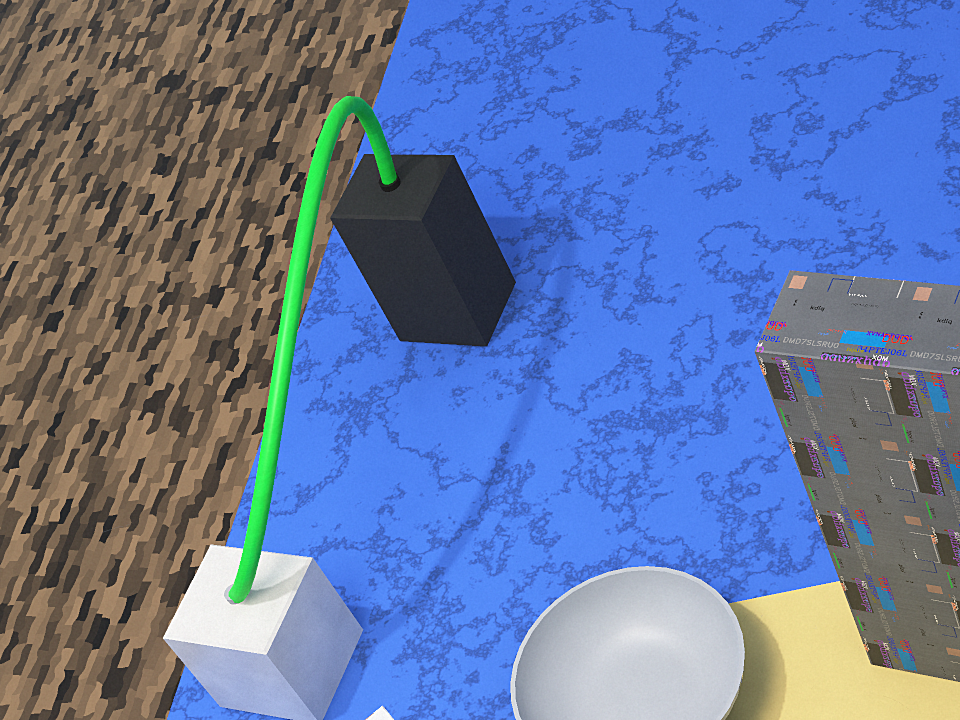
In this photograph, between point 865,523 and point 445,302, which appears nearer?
point 865,523

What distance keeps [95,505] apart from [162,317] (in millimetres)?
347

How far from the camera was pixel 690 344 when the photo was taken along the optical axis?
136.8cm

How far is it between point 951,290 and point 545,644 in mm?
395

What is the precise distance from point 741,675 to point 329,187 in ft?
6.35

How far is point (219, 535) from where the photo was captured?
2.57 m

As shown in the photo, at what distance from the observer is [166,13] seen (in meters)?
3.46

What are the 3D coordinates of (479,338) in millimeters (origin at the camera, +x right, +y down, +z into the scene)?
(0, -16, 1429)

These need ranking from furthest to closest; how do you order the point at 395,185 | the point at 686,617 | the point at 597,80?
1. the point at 597,80
2. the point at 395,185
3. the point at 686,617

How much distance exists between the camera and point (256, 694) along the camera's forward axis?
4.127ft

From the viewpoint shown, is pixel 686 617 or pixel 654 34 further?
pixel 654 34

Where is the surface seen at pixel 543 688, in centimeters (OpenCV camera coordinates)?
(3.9, 20.2, 119.6)

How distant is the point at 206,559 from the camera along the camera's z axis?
1268 mm

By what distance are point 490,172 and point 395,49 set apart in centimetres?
21.5

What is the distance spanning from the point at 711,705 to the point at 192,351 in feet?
5.83

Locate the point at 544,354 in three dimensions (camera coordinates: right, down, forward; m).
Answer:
(0.047, -0.004, 1.411)

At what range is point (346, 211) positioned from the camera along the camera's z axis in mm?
1371

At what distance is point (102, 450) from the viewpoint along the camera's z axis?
2.76 m

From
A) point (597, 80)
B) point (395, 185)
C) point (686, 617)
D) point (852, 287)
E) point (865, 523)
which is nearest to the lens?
point (852, 287)

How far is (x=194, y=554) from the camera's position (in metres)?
2.56

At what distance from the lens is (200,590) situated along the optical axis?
4.107ft

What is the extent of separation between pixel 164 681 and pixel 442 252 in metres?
1.23
